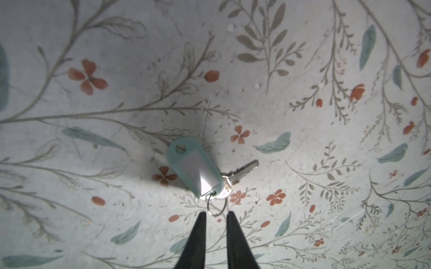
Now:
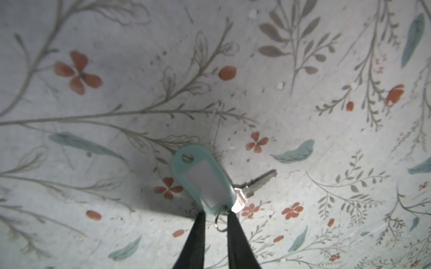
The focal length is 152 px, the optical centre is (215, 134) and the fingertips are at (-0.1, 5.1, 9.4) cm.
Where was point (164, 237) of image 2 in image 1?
[161, 222]
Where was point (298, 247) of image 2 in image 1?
[283, 232]
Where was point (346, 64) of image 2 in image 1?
[312, 67]
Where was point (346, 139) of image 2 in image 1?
[318, 132]
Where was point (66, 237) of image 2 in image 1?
[73, 222]
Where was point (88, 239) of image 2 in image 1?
[93, 223]
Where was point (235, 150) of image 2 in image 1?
[221, 141]
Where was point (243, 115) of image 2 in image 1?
[227, 111]
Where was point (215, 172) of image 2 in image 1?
[205, 162]
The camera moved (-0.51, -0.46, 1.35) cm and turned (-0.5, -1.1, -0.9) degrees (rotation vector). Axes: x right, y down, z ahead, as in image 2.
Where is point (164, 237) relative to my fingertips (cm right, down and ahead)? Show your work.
Match in image 1: (161, 222)
Lens distortion: small
With the camera's turn undone = (161, 222) rotated by (0.5, 1.1, 0.9) degrees = (163, 219)
Disparity in y = 219 − 237 = -18 px
Pixels from centre = 219 − 134 = 85 px
Depth = (focal length × move down − pixels from centre × move ahead) / disparity = (152 × (-0.46) − 85 × 1.35) / (-18) = (-69.92 − 114.75) / (-18) = -184.67 / (-18) = 10.3 cm
Right of the camera ≈ -3.5 cm
Down from the camera ≈ 6.6 cm
Offset = (right, down, depth) − fingertips = (-3.5, 6.6, 10.3) − (-0.1, 5.1, 9.4) = (-3.4, 1.5, 0.9) cm
If I closed now, would that point be between the fingertips? maybe
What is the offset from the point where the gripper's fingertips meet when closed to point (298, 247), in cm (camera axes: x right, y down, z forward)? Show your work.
Match in image 1: (283, 232)
Lens distortion: small
With the camera's turn undone = (283, 232) rotated by (0.5, 1.1, 0.9) degrees = (285, 232)
Disparity in y = 232 − 247 = -15 px
Pixels from centre = 232 − 134 = 98 px
Depth = (focal length × move down − pixels from centre × move ahead) / disparity = (152 × (-0.46) − 98 × 1.35) / (-15) = (-69.92 − 132.3) / (-15) = -202.22 / (-15) = 13.5 cm
Right of the camera ≈ 7.4 cm
Down from the camera ≈ 9.5 cm
Offset = (right, down, depth) − fingertips = (7.4, 9.5, 13.5) − (-0.1, 5.1, 9.4) = (7.5, 4.4, 4.1) cm
If I closed now, would that point be between the fingertips? no
